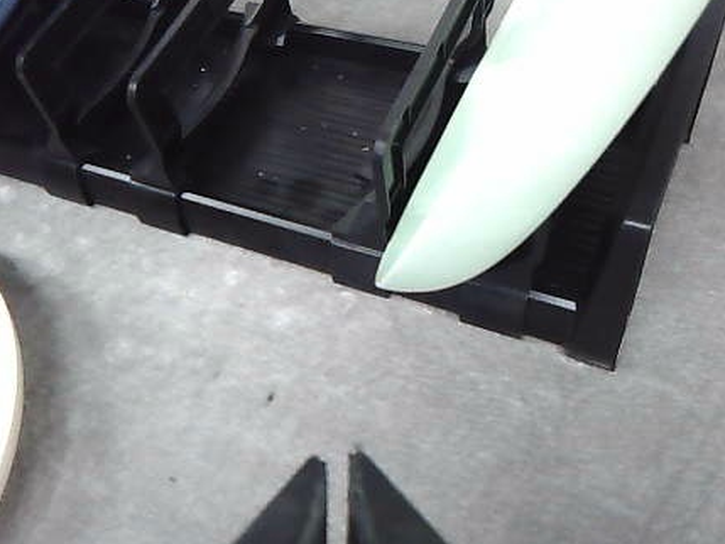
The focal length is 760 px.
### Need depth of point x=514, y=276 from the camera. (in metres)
0.255 metres.

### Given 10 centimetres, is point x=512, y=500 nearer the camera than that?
No.

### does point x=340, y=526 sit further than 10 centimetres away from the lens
Yes.

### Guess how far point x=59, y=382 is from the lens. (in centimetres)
28.8 centimetres.

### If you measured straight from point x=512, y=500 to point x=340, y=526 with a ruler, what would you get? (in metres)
0.055 metres.

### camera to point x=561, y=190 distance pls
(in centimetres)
16.9 centimetres.

